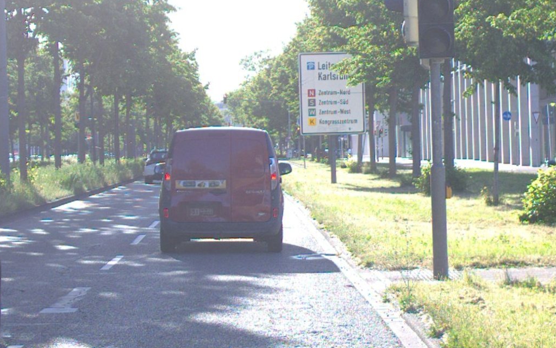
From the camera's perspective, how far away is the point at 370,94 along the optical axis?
2686 inches

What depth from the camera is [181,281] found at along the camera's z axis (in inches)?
861

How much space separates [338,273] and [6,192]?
63.7 ft

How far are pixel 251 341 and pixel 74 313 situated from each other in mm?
3226

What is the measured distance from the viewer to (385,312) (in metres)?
17.3

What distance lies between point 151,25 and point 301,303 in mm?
53044

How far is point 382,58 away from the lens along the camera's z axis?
61.3 metres

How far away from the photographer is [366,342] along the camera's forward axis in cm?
1462

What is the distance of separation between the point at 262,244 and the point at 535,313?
10.6 m

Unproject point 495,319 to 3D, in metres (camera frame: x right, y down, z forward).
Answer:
(1.73, 1.15, 14.83)

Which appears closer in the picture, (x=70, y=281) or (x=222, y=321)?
(x=222, y=321)

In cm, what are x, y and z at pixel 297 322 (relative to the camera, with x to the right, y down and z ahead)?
(17, 130, 1644)

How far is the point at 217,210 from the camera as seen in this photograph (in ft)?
83.0

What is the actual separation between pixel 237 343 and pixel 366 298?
467 cm

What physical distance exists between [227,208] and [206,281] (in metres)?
3.61

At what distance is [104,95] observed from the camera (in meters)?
72.8

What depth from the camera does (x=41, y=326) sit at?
1618 centimetres

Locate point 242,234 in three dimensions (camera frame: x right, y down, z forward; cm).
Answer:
(-49, 82, 2530)

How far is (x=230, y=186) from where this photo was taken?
25.4 metres
